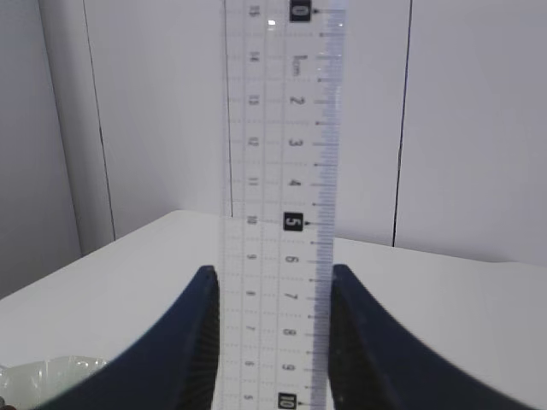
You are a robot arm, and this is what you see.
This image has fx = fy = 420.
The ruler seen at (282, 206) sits 10.7 centimeters from the camera.
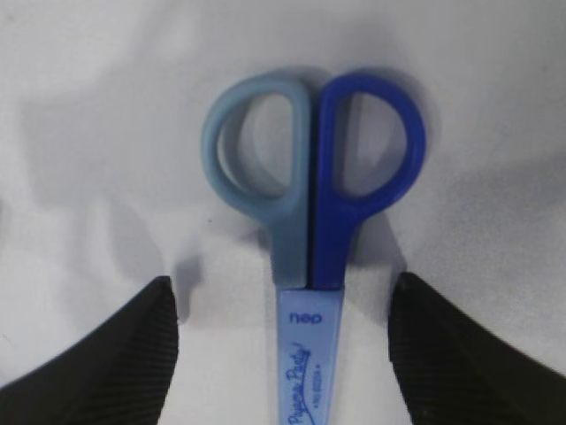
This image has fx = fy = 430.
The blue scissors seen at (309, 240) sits 11.3 centimeters from the camera.
